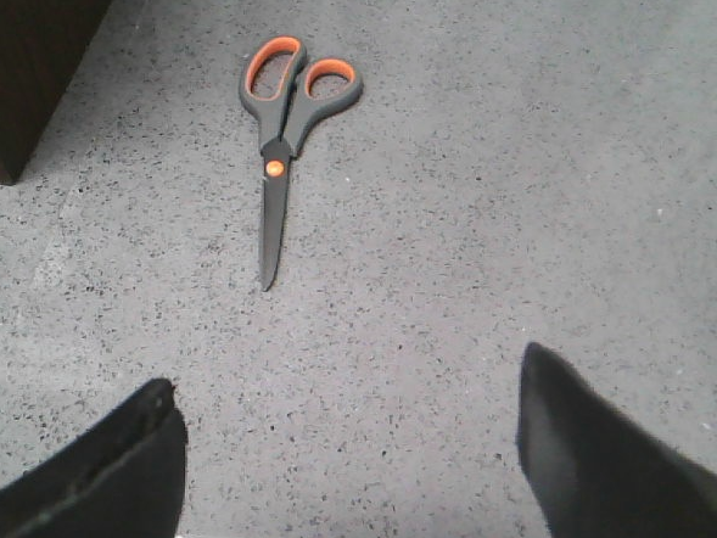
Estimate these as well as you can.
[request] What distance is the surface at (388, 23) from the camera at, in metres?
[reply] about 0.45 m
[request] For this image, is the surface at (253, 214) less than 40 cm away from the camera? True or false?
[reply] true
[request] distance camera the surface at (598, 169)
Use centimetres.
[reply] about 39 cm
